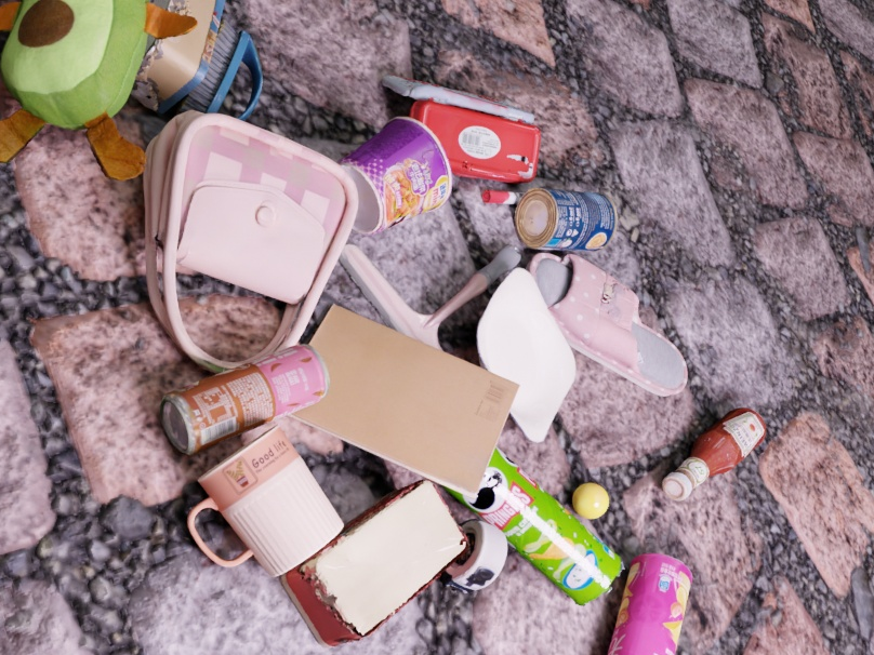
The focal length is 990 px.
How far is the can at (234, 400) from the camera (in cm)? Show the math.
Endpoints: (164, 432), (325, 366)
Real span ≈ 15.5 cm
Span in the image = √((325 - 164)² + (432 - 366)²) = 174 px
Distance from the camera = focal length × real span / span in the image = 990 × 15.5 / 174 = 88.2 cm
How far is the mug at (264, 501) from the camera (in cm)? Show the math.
Endpoints: (197, 546), (310, 470)
Real span ≈ 11.7 cm
Span in the image = √((310 - 197)² + (546 - 470)²) = 136 px
Distance from the camera = focal length × real span / span in the image = 990 × 11.7 / 136 = 85.2 cm
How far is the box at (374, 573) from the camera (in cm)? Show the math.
Endpoints: (304, 620), (448, 505)
Real span ≈ 16.7 cm
Span in the image = √((448 - 304)² + (620 - 505)²) = 184 px
Distance from the camera = focal length × real span / span in the image = 990 × 16.7 / 184 = 89.9 cm
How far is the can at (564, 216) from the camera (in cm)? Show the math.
Endpoints: (513, 217), (616, 223)
Real span ≈ 12.9 cm
Span in the image = √((616 - 513)² + (223 - 217)²) = 103 px
Distance from the camera = focal length × real span / span in the image = 990 × 12.9 / 103 = 124.0 cm
